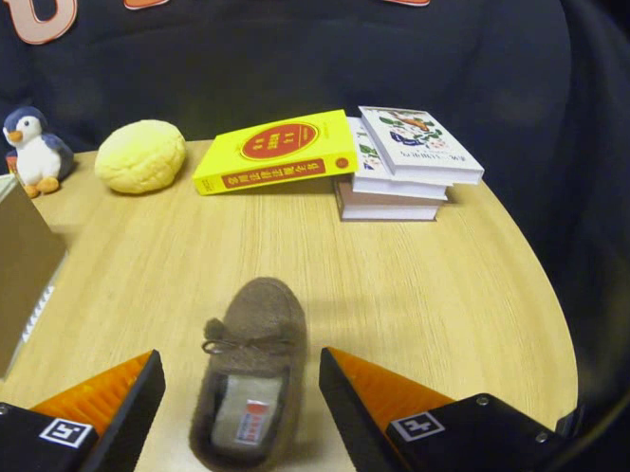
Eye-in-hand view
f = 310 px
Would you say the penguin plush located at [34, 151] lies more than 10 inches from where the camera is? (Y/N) Y
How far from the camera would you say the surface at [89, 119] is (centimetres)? 64.0 centimetres
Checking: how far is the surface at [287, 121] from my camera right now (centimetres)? 55.9 centimetres
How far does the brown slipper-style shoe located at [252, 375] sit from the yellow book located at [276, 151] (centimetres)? 37.5 centimetres
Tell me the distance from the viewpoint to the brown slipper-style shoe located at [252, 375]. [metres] 0.222 metres
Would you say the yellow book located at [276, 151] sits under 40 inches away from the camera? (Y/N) Y
